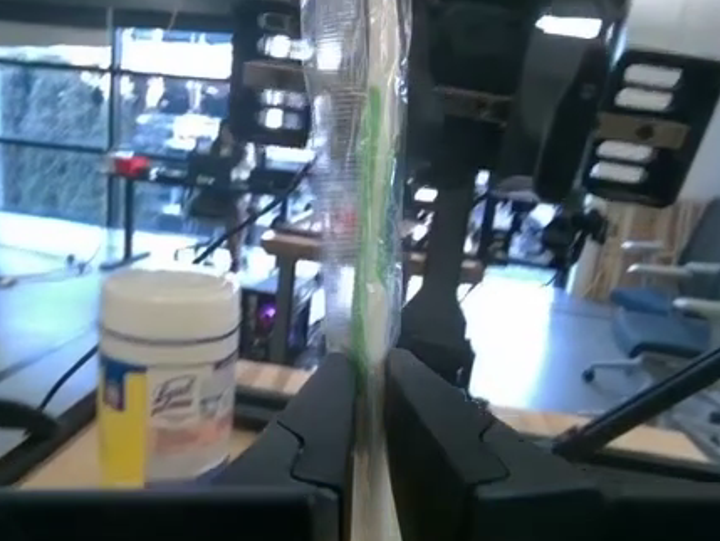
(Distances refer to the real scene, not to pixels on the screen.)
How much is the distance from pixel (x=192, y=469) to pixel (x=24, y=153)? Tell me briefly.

Straight-line distance, pixel (x=192, y=469) to pixel (x=24, y=153): 17.2 ft.

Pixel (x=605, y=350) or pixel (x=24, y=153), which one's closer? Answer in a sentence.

Checking pixel (x=24, y=153) against pixel (x=605, y=350), the one with less depth is pixel (x=605, y=350).

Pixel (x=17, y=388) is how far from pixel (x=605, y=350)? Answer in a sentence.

Measured in 3D, the distance from pixel (x=605, y=350) to pixel (x=17, y=388) is 10.9 ft.

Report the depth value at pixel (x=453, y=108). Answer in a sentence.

The photo places pixel (x=453, y=108) at a depth of 0.7 ft.

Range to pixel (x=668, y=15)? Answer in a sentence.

The distance between the lens and pixel (x=668, y=15) is 13.4 ft.

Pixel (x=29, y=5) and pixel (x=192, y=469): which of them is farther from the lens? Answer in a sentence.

Of pixel (x=29, y=5) and pixel (x=192, y=469), the one farther from the camera is pixel (x=29, y=5).

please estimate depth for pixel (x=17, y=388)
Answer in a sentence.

The photo places pixel (x=17, y=388) at a depth of 7.4 ft.

